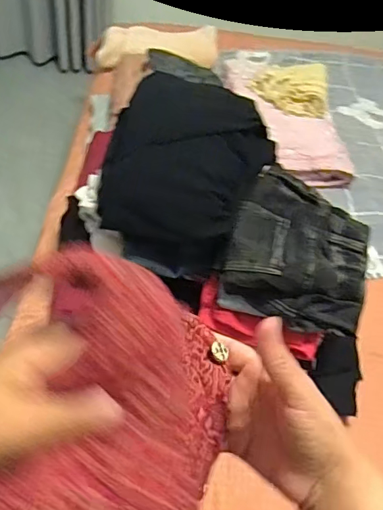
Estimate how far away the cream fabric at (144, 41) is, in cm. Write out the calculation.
Edges: (98, 47), (217, 46)
Real size ≈ 38.7 cm
Size in the image = √((217 - 98)² + (47 - 46)²) = 119 px
Focal length ≈ 460 px
Distance from the camera = focal length × real size / size in the image = 460 × 38.7 / 119 = 149.6 cm
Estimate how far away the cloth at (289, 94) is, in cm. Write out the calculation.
Edges: (250, 86), (328, 86)
Real size ≈ 22.0 cm
Size in the image = 328 - 250 = 78 px
Distance from the camera = focal length × real size / size in the image = 460 × 22.0 / 78 = 129.7 cm
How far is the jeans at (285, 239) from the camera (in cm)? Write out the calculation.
Edges: (278, 165), (235, 310)
Real size ≈ 24.8 cm
Size in the image = √((278 - 235)² + (310 - 165)²) = 151 px
Distance from the camera = focal length × real size / size in the image = 460 × 24.8 / 151 = 75.5 cm
